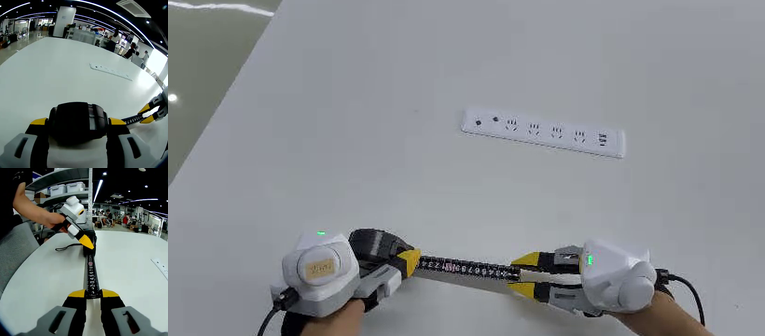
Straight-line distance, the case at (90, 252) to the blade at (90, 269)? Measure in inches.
The distance is about 3.6 inches.
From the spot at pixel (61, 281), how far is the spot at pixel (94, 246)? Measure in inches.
I get 6.0 inches.
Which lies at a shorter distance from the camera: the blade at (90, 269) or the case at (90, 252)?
The blade is closer to the camera.
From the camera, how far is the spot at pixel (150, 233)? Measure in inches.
I'd estimate 133.7 inches.
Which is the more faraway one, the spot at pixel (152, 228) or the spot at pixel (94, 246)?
The spot at pixel (152, 228) is deeper.
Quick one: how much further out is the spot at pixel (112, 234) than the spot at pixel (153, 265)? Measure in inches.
13.3 inches, approximately.
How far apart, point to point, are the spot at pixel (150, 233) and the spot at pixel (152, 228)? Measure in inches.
My estimate is 24.6 inches.
